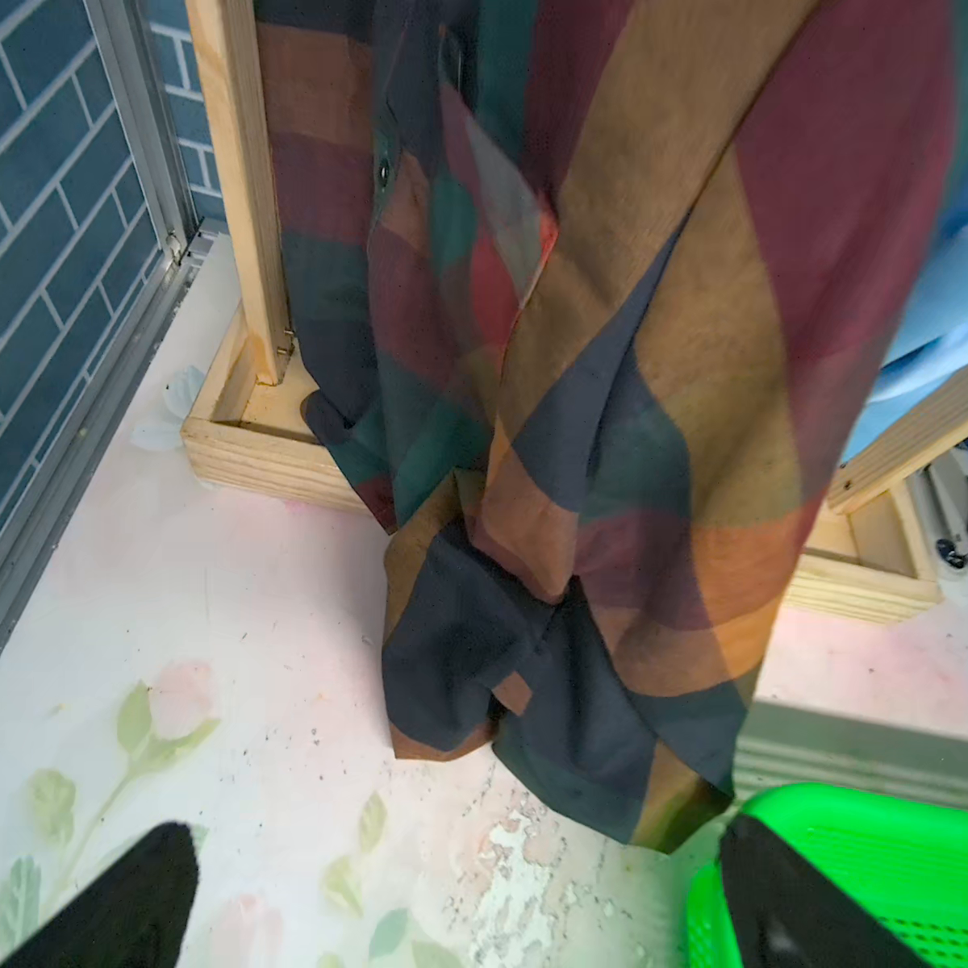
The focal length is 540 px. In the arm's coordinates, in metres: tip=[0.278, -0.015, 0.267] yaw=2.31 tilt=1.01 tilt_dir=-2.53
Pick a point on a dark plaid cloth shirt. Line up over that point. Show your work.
Dark plaid cloth shirt: pixel (619, 377)
Going straight down, the gripper lands at: (371, 847)
Gap right in the image: about 0.052 m
Gap up in the image: about 0.110 m
Image right, in the arm's axes = (cos(yaw), sin(yaw)) = (cos(2.31), sin(2.31)) = (-0.674, 0.739)
Image up, in the arm's axes = (-sin(yaw), cos(yaw)) = (-0.739, -0.674)
Move = gap right * image right + gap up * image up = 0.052 * (-0.674, 0.739) + 0.110 * (-0.739, -0.674) = (-0.116, -0.036) m
New position = tip + move = (0.278, -0.015) + (-0.116, -0.036) = (0.162, -0.051) m
Distance to move = sqrt((-0.116)^2 + (-0.036)^2) = 0.121 m
Lined up to begin with (within 0.02 m)? 0.121 >= 0.02, so no
